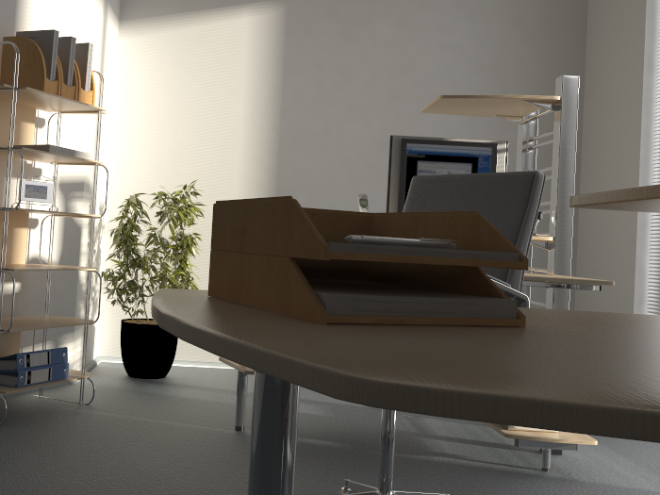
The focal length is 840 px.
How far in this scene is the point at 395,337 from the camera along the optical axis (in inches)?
26.5

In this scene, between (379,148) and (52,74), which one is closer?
(52,74)

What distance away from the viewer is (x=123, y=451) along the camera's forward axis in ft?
10.1

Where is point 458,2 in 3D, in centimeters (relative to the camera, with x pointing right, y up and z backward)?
(83, 158, -539)

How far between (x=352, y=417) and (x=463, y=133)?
7.23 feet

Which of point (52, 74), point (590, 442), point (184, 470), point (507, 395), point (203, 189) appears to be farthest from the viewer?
point (203, 189)

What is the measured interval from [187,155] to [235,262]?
439cm

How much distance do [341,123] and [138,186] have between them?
1.35 metres

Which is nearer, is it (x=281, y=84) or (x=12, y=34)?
(x=12, y=34)

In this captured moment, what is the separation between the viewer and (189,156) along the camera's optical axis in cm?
521

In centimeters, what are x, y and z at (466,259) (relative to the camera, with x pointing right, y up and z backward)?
(13, -1, -81)

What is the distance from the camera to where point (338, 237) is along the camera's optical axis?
1087 mm

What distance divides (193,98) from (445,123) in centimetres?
161

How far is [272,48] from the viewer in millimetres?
5259

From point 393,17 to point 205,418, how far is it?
291cm

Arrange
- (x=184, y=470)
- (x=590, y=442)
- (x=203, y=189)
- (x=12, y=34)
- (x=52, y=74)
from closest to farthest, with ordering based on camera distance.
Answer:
(x=184, y=470) < (x=590, y=442) < (x=52, y=74) < (x=12, y=34) < (x=203, y=189)

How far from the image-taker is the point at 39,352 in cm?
355

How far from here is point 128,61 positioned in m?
5.16

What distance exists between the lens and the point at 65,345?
4.30 metres

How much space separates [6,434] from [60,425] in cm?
25

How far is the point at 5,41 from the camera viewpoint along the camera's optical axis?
3.56 meters

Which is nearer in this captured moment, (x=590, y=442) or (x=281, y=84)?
(x=590, y=442)

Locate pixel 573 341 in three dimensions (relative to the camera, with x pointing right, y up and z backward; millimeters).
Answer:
(206, -79, -728)
